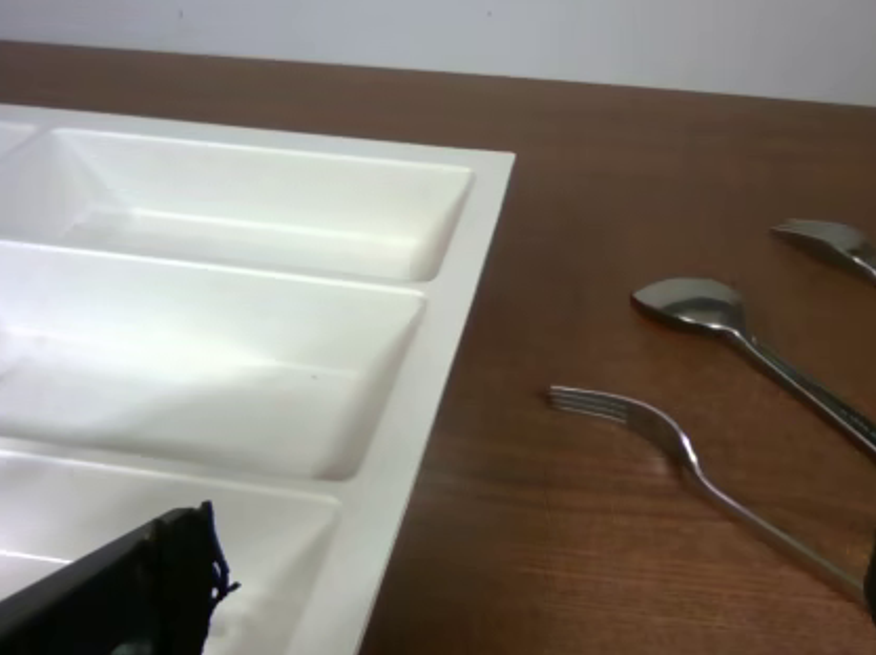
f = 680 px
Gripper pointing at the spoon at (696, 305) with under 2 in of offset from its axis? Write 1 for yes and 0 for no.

0

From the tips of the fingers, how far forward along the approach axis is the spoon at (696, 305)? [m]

~0.247 m.

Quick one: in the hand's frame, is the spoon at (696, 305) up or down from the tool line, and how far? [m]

Down by 0.079 m.

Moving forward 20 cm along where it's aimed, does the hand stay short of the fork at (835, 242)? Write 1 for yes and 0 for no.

1

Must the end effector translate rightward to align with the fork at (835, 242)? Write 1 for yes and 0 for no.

1

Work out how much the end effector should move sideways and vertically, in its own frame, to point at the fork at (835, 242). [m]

Right by 0.172 m and down by 0.066 m.

